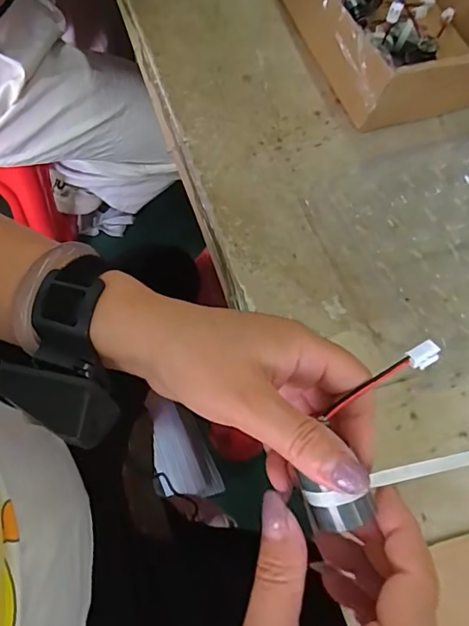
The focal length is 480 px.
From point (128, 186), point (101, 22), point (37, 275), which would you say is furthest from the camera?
point (101, 22)

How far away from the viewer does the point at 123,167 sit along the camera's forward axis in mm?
698

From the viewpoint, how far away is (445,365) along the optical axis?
39.0cm

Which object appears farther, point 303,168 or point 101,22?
point 101,22

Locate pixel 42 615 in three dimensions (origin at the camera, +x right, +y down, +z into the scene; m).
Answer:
(-0.124, 0.187, 0.310)

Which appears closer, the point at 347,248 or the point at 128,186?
the point at 347,248

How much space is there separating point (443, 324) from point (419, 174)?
0.129 meters

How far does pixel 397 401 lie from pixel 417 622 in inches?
7.16

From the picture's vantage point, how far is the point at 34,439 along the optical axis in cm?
34.8

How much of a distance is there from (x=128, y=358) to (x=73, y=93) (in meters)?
0.481

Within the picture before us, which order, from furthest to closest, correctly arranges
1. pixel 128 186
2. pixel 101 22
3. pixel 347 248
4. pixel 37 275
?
pixel 101 22 → pixel 128 186 → pixel 347 248 → pixel 37 275

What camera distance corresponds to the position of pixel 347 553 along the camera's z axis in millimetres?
267

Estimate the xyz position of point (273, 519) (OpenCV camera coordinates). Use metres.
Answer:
(0.014, 0.089, 0.228)

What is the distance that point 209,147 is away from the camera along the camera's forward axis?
16.15 inches

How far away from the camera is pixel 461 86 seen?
0.441 metres

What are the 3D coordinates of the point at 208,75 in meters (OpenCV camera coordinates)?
(-0.027, -0.225, 0.434)

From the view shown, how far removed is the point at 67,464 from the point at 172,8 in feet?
1.414

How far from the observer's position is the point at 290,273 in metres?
0.389

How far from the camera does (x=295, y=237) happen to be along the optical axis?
40.2cm

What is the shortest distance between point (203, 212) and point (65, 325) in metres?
0.188

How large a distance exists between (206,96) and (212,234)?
0.142 meters

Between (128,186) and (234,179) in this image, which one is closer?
(234,179)

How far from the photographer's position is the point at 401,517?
23.7 cm
